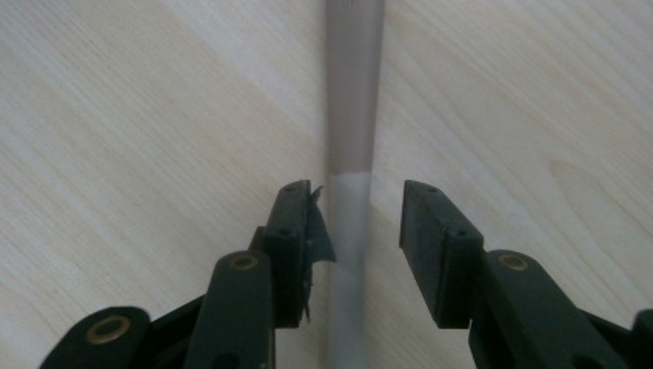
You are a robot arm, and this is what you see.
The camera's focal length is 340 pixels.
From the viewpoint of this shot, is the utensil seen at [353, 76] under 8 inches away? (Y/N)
Y
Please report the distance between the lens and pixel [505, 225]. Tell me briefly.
Close to 5.5 inches.
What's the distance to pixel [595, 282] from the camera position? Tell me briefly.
Approximately 5.5 inches.
